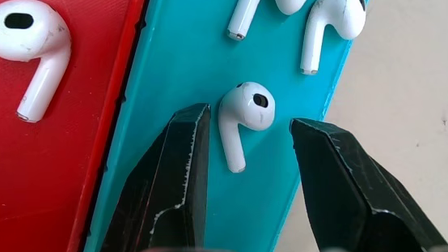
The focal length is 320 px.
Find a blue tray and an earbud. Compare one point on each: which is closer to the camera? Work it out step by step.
Blue tray: at (188, 62), depth ≈ 9.9 cm
Earbud: at (26, 30), depth ≈ 7.2 cm
Compare the depths: 7.2 < 9.9
Closer to the camera: earbud
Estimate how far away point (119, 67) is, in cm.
8.5
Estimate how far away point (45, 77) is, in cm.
8.2
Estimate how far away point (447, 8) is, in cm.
13.6
